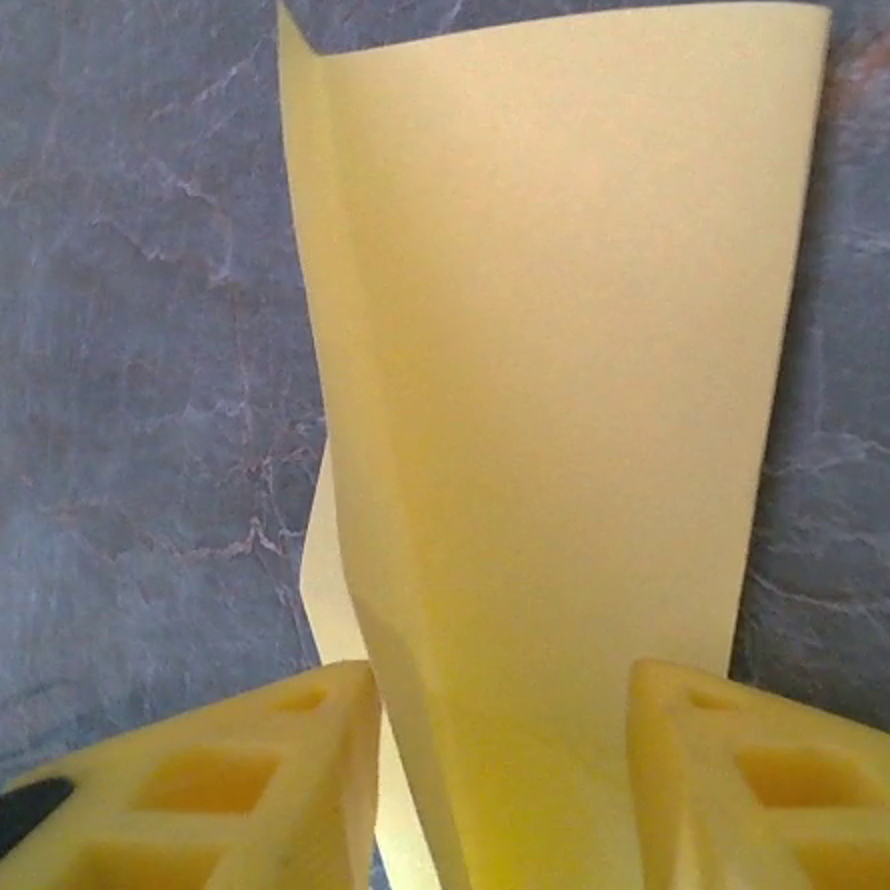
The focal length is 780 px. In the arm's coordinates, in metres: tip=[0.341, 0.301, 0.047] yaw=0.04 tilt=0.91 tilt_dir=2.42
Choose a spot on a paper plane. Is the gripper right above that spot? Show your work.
Paper plane: at (547, 371)
Where the gripper would land: (621, 666)
Offset right in the picture ≈ -0.008 m
Offset up in the picture ≈ 0.043 m
Picture right, in the arm's axes = (cos(yaw), sin(yaw)) = (cos(0.04), sin(0.04)) = (0.999, 0.040)
Picture up, in the arm's axes = (-sin(yaw), cos(yaw)) = (-0.040, 0.999)
Move = offset right · picture right + offset up · picture up = -0.008 · (0.999, 0.040) + 0.043 · (-0.040, 0.999) = (-0.010, 0.043) m
Target = tip + move = (0.341, 0.301) + (-0.010, 0.043) = (0.331, 0.344) m
Length of the move = √((-0.010)² + 0.043²) = 0.044 m
Lined up (within 0.02 m)? 0.044 ≥ 0.02, so no
